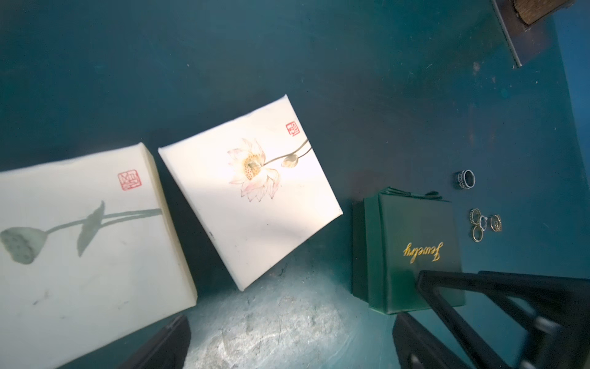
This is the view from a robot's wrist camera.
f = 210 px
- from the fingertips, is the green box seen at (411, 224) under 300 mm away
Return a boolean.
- true
